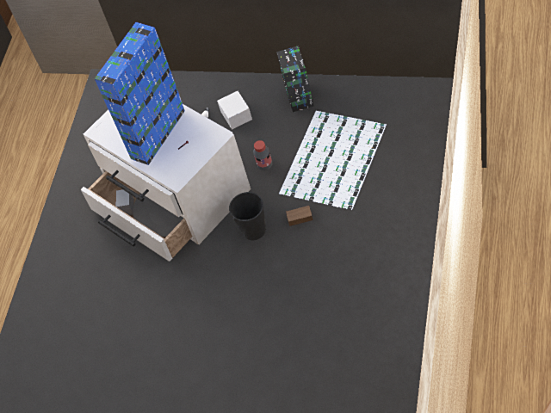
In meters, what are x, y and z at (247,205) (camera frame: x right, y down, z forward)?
(-0.074, -0.003, 2.909)

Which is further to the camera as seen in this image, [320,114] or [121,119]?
[320,114]

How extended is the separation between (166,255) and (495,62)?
5.708 feet

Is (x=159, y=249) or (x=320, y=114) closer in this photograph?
(x=159, y=249)

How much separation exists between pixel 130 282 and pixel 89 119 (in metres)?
0.601

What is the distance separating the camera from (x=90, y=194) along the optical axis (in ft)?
9.707

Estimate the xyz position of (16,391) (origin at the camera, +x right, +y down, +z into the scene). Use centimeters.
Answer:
(-65.2, 46.8, 278.3)

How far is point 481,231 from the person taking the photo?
366.6 cm

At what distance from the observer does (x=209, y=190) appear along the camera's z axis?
2.859 meters

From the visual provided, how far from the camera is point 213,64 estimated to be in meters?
3.594

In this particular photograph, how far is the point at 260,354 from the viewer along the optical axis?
2.730 meters

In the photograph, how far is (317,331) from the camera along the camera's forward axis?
2740 millimetres

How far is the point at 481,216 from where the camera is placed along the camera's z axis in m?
3.645

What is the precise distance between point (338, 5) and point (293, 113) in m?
0.375

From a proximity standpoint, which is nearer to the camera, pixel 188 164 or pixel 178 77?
pixel 188 164

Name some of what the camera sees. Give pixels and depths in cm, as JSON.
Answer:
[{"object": "block", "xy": [125, 201], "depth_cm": 298.4}]

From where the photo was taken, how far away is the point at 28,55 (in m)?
4.485

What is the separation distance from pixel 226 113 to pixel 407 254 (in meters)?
0.681
